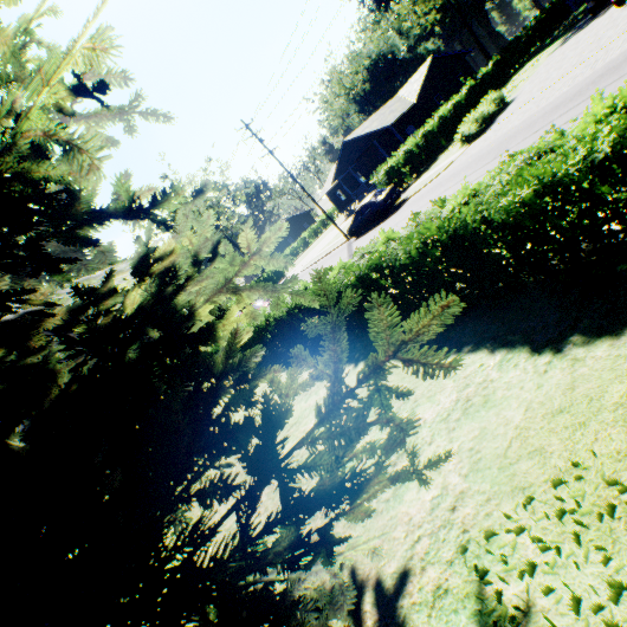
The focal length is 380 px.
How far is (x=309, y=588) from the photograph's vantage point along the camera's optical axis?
11.7 feet

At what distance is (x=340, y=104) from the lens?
219 feet

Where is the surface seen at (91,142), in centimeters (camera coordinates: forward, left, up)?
(216, 133, 102)

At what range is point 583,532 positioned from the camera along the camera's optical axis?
3.04 meters

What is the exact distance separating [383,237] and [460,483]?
501cm

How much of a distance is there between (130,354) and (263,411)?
2.82m

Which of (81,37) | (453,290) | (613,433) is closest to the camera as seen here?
(81,37)

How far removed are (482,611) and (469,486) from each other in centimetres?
115

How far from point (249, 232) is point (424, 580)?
4438mm

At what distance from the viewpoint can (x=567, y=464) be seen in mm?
3541

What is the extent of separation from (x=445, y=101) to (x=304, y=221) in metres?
41.3

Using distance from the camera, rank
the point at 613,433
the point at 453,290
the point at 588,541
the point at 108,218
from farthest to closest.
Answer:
the point at 453,290 > the point at 613,433 > the point at 588,541 > the point at 108,218

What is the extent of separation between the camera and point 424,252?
652 cm

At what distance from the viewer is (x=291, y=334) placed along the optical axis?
14.1 meters

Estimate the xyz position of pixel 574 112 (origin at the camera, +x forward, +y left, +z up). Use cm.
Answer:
(1167, -787, 611)

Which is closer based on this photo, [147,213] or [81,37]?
[81,37]

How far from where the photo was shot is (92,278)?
176 inches

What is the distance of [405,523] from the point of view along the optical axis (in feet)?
14.2

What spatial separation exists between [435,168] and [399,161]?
550 centimetres

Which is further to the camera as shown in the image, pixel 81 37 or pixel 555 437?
pixel 555 437

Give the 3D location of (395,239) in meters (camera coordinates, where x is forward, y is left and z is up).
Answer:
(7.28, -1.55, 1.43)

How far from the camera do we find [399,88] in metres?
64.8

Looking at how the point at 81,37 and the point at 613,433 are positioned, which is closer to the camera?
the point at 81,37
